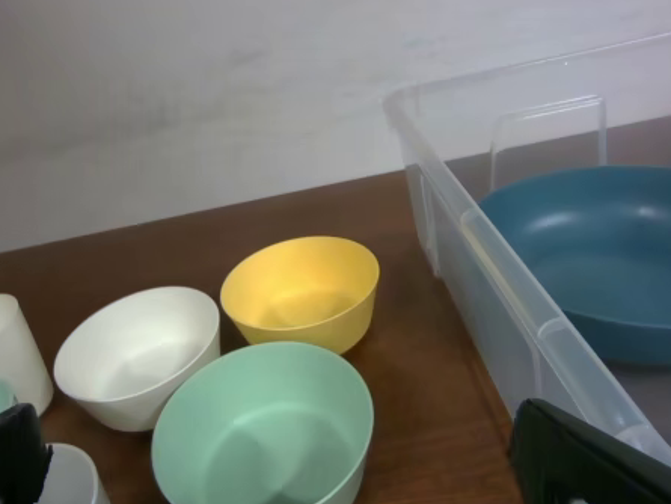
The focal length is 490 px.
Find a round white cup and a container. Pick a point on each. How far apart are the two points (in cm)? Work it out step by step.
Round white cup: pixel (142, 344), depth ≈ 39.3 cm
Container: pixel (649, 101), depth ≈ 41.0 cm
Gap in the image plane ≈ 46.9 cm
Depth gap = 41.0 − 39.3 = 1.7 cm
Straight-line distance = √(gap in the image plane² + depth gap²) = √(46.9² + 1.7²) = 46.9 cm
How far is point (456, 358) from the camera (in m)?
0.33
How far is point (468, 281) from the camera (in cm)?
31.4
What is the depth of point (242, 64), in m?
0.56
